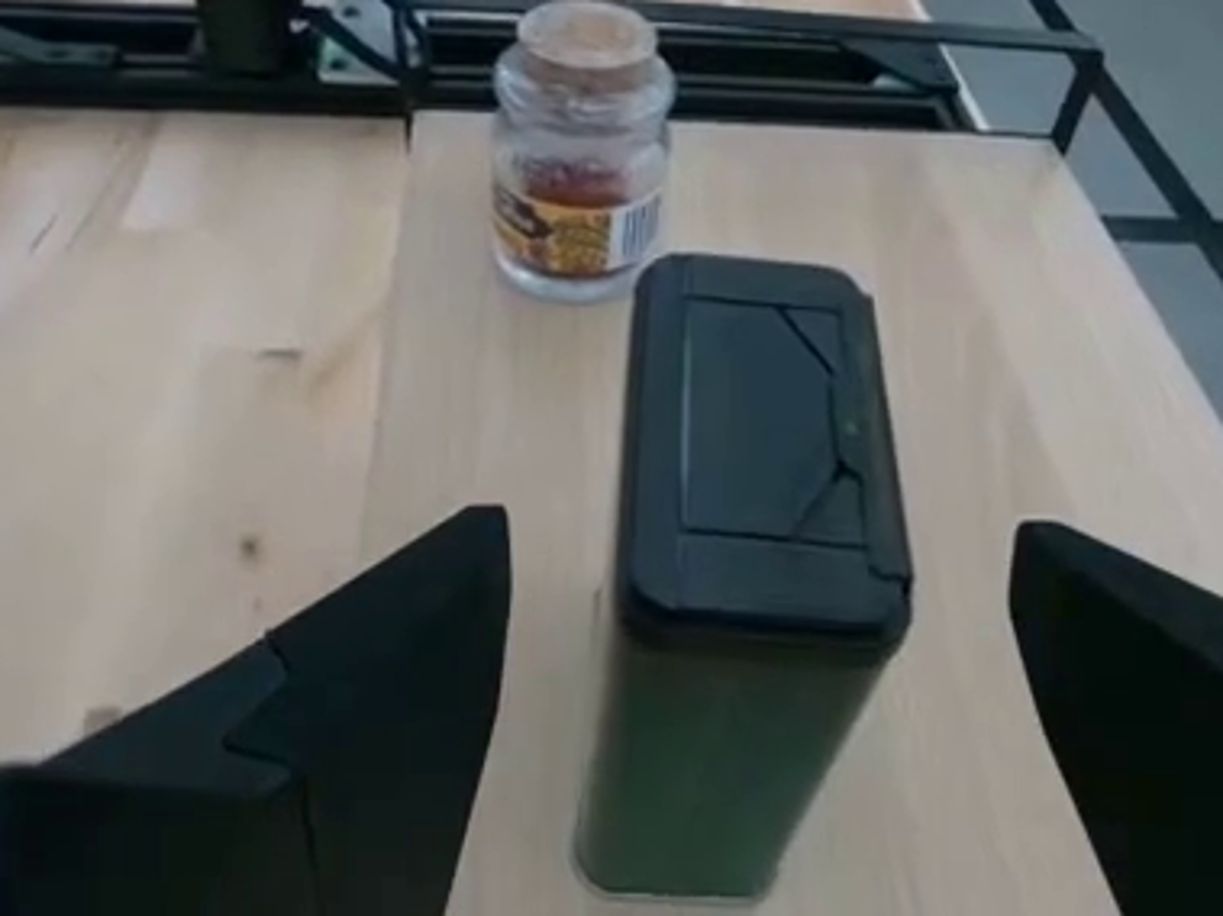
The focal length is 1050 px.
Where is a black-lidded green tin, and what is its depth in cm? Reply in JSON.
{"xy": [763, 546], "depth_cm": 11.0}
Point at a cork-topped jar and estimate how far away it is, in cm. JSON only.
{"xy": [582, 79], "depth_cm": 21.9}
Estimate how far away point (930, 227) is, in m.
0.293
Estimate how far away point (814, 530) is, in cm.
11.2
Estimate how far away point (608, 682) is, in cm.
12.0
